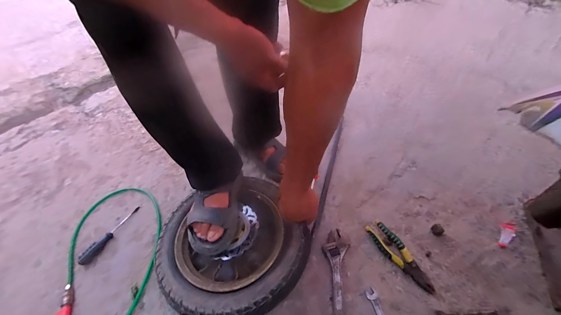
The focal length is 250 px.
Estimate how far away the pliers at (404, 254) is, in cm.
62.2
